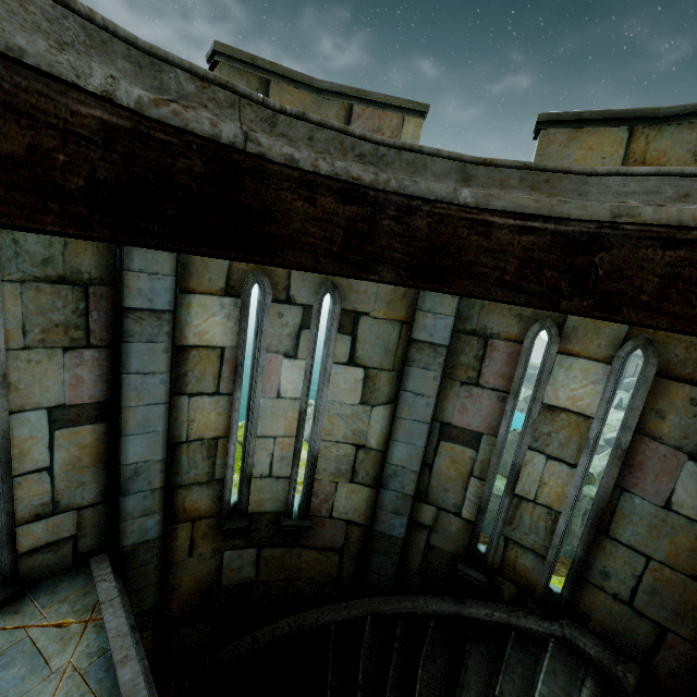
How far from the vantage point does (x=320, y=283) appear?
4527mm

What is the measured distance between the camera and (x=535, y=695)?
3.53 meters

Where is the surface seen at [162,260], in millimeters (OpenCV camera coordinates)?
(-1967, -929, 3691)

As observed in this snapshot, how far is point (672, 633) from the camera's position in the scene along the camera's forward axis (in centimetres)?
361

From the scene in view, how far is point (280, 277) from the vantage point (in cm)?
439

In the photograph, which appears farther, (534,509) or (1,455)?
(534,509)

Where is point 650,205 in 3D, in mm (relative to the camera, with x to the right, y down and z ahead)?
(1278, -606, 1474)

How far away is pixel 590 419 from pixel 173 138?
463 centimetres

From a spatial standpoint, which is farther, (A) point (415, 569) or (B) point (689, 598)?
(A) point (415, 569)

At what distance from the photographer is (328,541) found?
214 inches

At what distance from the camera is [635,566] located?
149 inches

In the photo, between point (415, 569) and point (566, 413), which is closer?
point (566, 413)

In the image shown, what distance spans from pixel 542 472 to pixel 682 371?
1.80 m

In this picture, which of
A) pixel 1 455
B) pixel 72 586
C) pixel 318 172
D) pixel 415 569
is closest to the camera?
pixel 318 172

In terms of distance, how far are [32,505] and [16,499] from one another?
0.55 ft

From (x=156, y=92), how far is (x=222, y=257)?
58 cm

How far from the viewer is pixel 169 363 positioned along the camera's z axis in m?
4.00

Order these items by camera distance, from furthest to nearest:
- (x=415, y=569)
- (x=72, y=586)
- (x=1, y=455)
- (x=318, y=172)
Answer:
1. (x=415, y=569)
2. (x=72, y=586)
3. (x=1, y=455)
4. (x=318, y=172)

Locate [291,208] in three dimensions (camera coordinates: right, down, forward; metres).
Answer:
(-0.25, -0.62, 1.54)

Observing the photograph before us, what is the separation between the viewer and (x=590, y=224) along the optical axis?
5.16 feet

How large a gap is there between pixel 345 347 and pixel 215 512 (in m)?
2.98

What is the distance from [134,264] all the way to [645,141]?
17.4 feet

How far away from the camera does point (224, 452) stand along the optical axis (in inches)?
187
